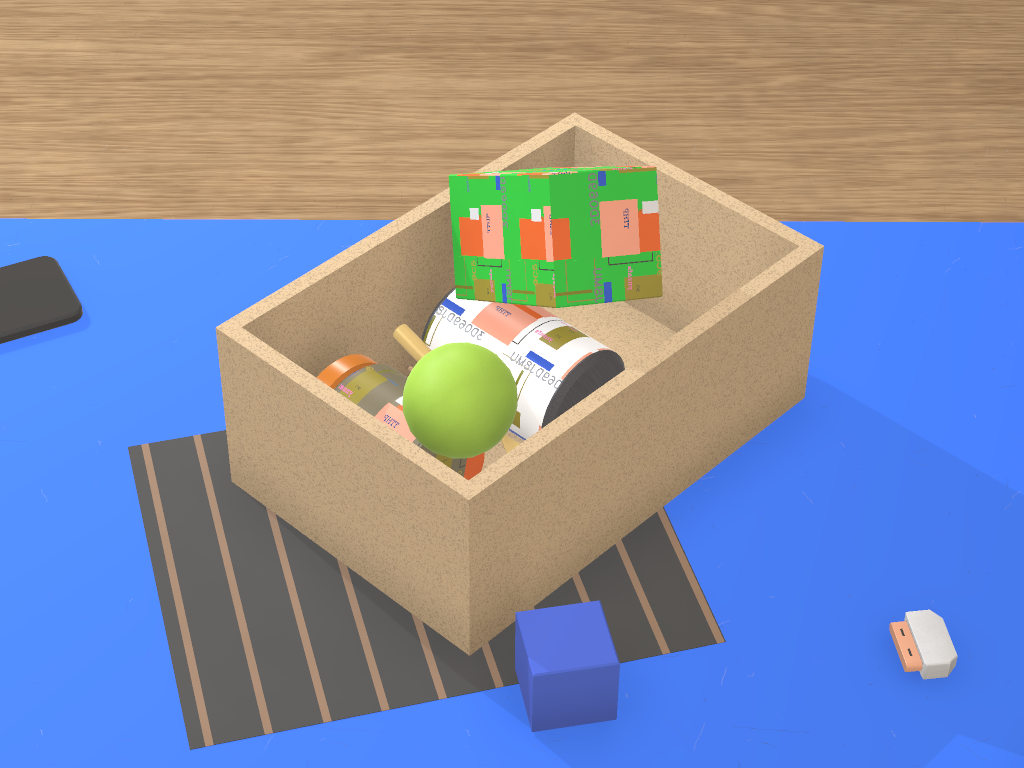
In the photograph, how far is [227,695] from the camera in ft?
3.897

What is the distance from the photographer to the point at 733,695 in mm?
1192

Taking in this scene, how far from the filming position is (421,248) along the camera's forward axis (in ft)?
4.356

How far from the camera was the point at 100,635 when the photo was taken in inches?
48.05

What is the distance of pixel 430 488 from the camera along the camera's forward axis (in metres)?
1.153

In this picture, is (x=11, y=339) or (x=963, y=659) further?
(x=11, y=339)

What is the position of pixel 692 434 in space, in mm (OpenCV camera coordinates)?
(106, 30, 1285)

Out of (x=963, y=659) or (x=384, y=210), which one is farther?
(x=384, y=210)

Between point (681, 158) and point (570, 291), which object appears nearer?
point (570, 291)

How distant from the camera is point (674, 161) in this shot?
261.3 cm

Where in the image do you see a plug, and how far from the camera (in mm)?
[924,644], 1204 mm

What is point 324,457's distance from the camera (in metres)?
1.218

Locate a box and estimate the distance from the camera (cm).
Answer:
[556,235], 121.9 cm

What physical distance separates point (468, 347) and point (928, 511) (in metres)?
0.305

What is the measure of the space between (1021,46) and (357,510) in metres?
1.824

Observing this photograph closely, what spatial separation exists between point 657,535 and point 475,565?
0.508ft

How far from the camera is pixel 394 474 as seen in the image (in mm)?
1173

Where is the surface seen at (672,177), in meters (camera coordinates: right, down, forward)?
(0.099, -0.127, 1.347)

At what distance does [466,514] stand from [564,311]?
320 millimetres
